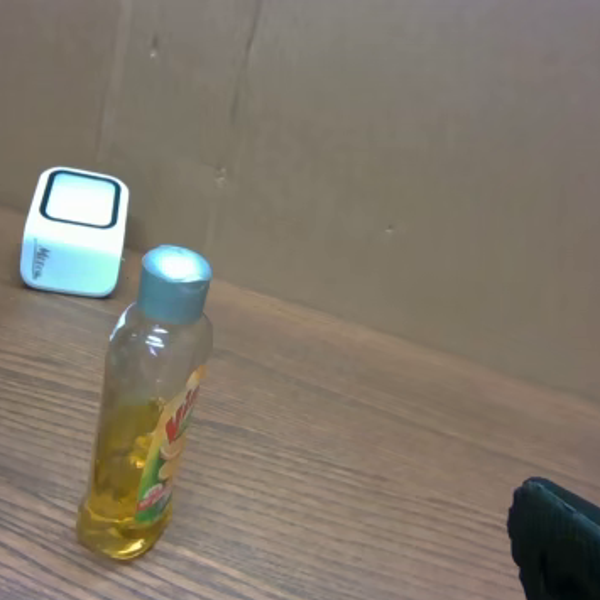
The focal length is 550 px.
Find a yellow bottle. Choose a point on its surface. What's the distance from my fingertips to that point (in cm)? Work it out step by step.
Where the fingertips would meet: pixel (247, 503), depth ≈ 9.5 cm
Yellow bottle: pixel (161, 337), depth ≈ 24.0 cm
Forward = object depth - fingertip depth = 24.0 - 9.5 = 14.5 cm
Right of the fingertips ≈ -3.8 cm
Down from the fingertips ≈ -1.9 cm
Straight-line distance = √(forward² + right² + down²) = √(14.5² + (-3.8)² + (-1.9)²) = 15.1 cm
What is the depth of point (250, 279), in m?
0.65
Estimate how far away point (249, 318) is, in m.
0.58
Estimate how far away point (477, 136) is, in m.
0.54
